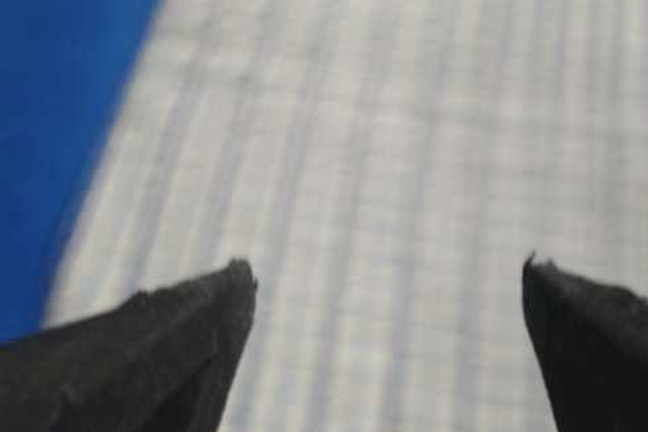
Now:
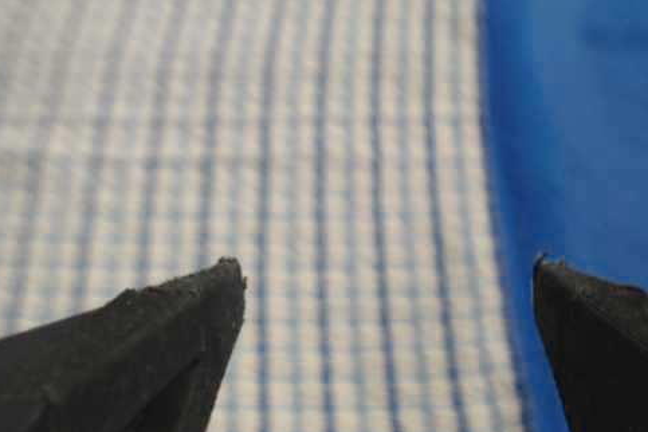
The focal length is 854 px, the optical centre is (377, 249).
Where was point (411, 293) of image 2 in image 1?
hidden
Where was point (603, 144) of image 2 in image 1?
out of view
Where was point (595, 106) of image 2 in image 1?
out of view
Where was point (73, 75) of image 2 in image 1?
[274, 17]
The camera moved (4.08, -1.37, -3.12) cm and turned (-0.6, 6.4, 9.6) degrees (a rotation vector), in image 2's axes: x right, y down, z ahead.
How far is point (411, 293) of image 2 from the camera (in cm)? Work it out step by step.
Same point in image 1: hidden, so can't triangulate
Estimated depth ≈ 37.8 cm
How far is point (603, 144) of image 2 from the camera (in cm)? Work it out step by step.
Same point in image 1: out of view, so can't triangulate
Estimated depth ≈ 41.7 cm
